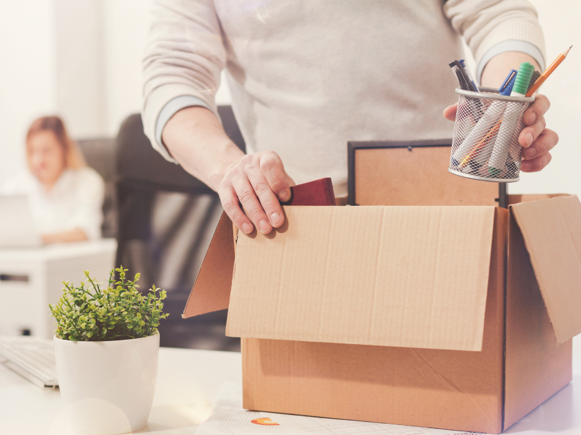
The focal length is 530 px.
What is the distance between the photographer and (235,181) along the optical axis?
549 mm

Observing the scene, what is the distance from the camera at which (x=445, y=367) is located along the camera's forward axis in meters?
0.48

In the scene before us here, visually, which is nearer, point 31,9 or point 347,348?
point 347,348

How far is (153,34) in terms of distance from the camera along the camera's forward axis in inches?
37.7

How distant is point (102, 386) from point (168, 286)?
1.07 m

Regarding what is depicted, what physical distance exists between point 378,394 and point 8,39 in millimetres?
3108

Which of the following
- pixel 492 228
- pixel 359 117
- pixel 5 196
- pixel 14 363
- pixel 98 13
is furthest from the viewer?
pixel 98 13

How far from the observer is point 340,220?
0.49m

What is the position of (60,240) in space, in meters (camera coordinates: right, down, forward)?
(-1.01, 0.10, 2.30)

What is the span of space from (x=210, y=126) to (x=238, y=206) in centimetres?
32

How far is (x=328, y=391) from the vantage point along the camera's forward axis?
0.52 m

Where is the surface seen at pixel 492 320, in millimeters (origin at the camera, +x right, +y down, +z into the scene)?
(172, 88, 457)

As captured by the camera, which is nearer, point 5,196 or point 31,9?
point 5,196

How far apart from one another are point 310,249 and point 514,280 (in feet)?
0.60

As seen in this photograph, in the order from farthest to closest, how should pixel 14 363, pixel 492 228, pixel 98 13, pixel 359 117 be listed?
pixel 98 13, pixel 359 117, pixel 14 363, pixel 492 228

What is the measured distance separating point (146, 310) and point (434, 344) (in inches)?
10.3

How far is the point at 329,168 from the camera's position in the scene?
0.92 m

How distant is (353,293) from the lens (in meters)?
0.47

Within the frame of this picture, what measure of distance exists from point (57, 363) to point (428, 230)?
35cm

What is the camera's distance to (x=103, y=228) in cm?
246

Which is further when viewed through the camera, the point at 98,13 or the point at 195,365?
the point at 98,13

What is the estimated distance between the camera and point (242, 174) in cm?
54

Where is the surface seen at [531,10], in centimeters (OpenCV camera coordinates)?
(38, -32, 84)
